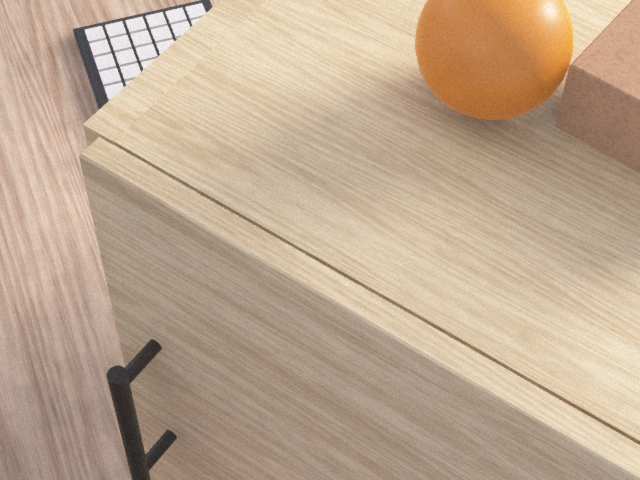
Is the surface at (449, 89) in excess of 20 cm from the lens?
yes
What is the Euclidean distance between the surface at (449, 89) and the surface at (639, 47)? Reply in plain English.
Around 8.6 cm, point to point.
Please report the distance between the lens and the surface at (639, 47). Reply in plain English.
Around 53.3 cm.
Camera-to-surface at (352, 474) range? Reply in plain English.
Around 60.5 cm.
